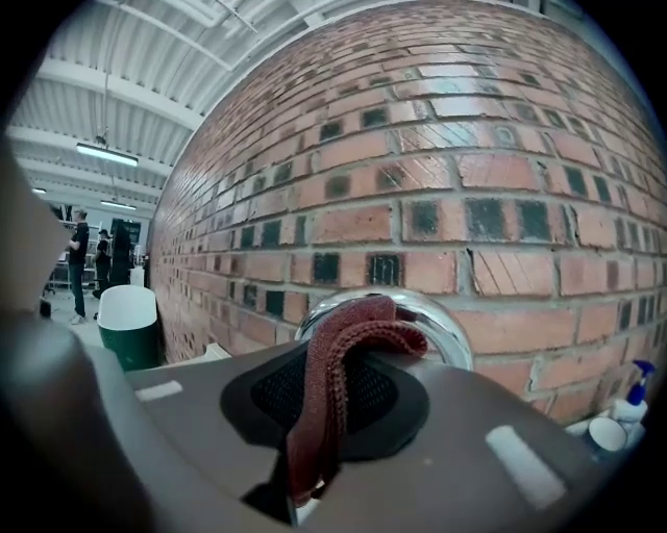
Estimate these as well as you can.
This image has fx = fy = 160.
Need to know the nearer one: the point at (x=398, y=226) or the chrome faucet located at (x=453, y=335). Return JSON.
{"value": "chrome faucet located at (x=453, y=335)"}
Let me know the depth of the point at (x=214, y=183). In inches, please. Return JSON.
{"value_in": 17.6}
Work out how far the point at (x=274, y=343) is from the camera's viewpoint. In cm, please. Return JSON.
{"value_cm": 25.6}
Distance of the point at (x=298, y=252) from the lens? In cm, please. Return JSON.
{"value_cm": 24.1}
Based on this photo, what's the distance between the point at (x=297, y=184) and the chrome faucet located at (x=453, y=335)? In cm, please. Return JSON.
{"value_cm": 28.5}
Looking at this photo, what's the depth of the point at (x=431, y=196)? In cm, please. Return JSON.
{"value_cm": 15.8}
